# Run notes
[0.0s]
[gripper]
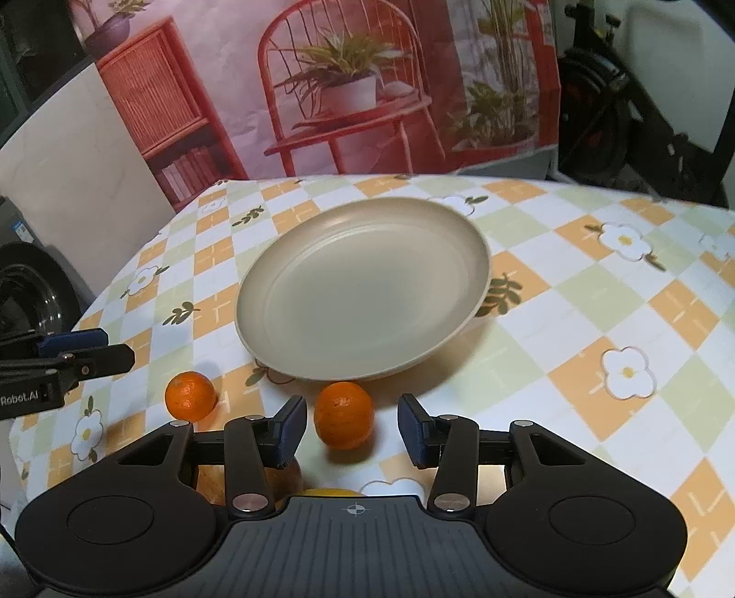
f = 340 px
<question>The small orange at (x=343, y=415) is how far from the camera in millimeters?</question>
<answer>169</answer>
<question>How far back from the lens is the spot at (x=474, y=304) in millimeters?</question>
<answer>200</answer>
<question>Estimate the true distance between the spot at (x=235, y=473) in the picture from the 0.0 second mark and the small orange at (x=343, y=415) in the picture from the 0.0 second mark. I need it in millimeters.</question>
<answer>105</answer>
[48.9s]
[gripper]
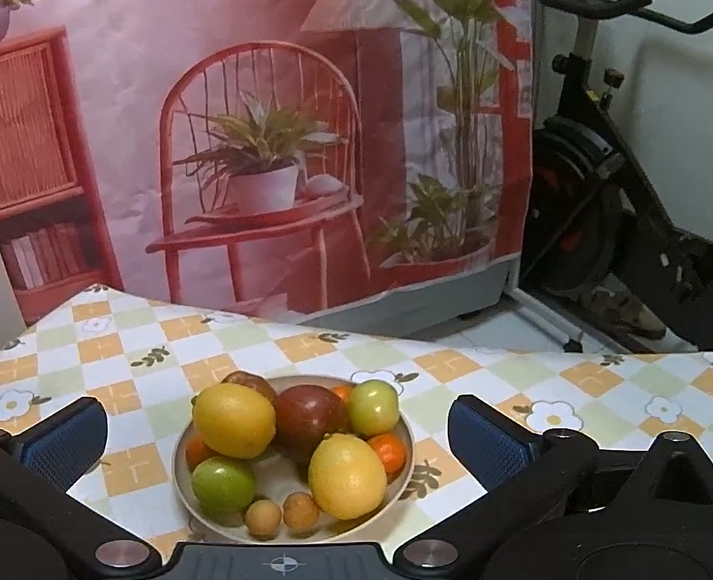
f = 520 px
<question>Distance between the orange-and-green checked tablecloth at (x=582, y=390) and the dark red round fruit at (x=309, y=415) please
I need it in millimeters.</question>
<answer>288</answer>
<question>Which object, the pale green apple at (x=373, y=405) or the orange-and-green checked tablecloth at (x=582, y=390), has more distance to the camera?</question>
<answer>orange-and-green checked tablecloth</answer>
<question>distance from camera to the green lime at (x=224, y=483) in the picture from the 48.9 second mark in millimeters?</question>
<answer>354</answer>
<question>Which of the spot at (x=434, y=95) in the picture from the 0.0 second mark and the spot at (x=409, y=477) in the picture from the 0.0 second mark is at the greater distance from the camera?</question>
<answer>spot at (x=434, y=95) in the picture from the 0.0 second mark</answer>
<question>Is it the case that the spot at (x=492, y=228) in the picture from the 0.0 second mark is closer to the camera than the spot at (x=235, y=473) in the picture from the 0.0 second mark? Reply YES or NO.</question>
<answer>NO.</answer>
